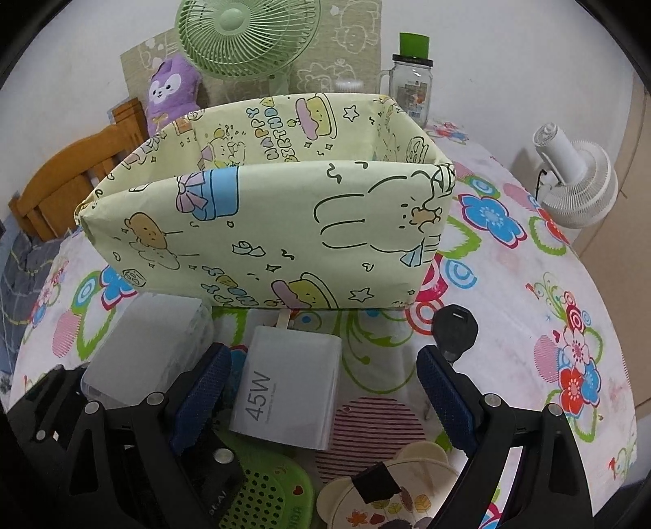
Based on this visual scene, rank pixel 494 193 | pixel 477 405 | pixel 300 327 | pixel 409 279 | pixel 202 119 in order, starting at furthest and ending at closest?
1. pixel 494 193
2. pixel 202 119
3. pixel 300 327
4. pixel 409 279
5. pixel 477 405

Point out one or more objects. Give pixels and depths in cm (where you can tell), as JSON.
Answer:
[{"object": "white fan", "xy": [577, 179]}, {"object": "black key", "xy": [455, 333], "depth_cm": 13.9}]

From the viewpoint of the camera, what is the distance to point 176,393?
72 millimetres

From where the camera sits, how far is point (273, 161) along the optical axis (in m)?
0.216

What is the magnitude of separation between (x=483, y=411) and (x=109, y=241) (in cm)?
19.1

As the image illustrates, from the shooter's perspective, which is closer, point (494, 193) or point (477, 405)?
point (477, 405)

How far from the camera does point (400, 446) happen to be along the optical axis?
104 mm

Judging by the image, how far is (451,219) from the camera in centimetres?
20.9

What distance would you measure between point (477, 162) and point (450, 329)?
29.9 cm

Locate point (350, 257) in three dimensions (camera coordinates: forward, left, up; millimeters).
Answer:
(110, -12, 10)

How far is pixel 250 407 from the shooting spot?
9.8 centimetres

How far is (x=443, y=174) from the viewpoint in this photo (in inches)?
3.10

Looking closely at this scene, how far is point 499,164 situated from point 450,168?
0.356 m

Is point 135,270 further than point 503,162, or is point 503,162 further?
point 503,162

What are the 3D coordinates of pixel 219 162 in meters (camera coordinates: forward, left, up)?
(0.215, 0.103, 0.116)

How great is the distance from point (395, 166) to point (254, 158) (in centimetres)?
17.9

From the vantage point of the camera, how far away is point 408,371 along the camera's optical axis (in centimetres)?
13.0

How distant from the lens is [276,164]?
0.080 meters
